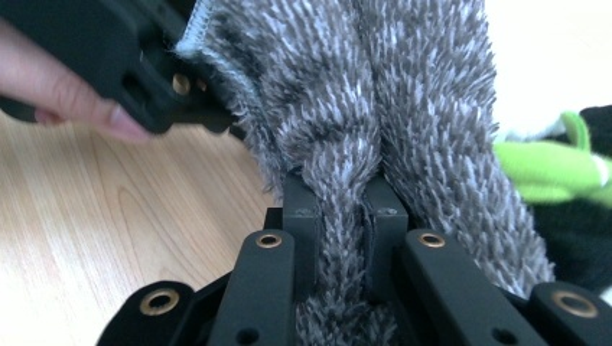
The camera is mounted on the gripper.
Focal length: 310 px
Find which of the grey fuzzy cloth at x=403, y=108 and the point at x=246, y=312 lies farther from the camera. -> The grey fuzzy cloth at x=403, y=108.
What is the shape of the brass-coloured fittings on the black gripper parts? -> Round and ring-like
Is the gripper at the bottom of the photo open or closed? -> The gripper is mostly closed, with its jaws pinching the fuzzy grey material between them.
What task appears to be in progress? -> Handling a fuzzy grey fabric item
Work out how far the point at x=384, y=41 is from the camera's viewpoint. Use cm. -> 8.8cm.
